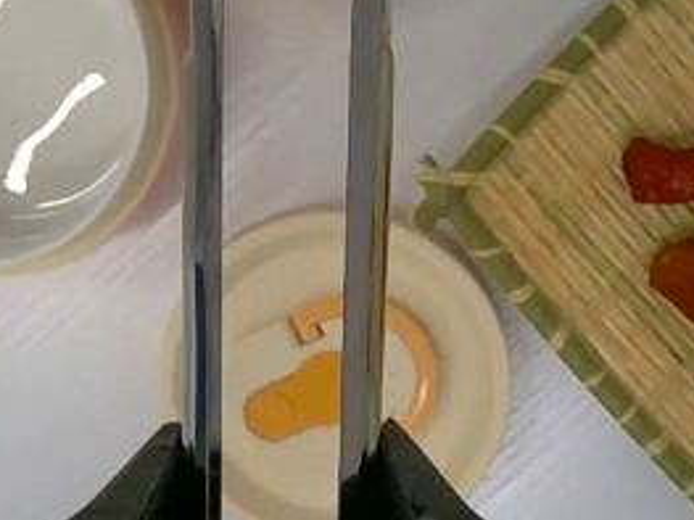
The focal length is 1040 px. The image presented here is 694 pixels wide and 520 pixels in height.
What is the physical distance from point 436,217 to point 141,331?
0.112 m

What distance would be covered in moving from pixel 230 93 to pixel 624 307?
5.72 inches

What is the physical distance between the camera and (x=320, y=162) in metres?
0.342

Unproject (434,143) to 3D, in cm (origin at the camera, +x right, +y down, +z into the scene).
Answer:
(2.8, -3.7, 33.9)

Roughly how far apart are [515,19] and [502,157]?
0.150 ft

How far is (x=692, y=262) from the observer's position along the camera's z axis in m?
0.323

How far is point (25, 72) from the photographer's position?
331mm

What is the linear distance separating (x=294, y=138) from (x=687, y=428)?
0.160m

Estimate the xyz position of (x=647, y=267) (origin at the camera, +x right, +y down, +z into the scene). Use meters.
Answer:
(0.096, 0.003, 0.335)

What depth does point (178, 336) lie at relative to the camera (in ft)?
1.152

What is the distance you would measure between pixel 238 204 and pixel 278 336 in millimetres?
47

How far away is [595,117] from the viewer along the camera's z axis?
1.071 feet

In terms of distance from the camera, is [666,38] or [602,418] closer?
[666,38]

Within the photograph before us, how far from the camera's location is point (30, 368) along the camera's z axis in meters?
0.359

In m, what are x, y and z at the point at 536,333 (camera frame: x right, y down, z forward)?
(0.063, 0.025, 0.346)

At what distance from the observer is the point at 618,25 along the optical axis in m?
0.321

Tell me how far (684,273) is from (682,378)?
0.038 metres

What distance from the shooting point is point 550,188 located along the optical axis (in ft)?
1.076

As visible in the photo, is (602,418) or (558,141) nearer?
(558,141)

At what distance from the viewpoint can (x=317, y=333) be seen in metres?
0.334
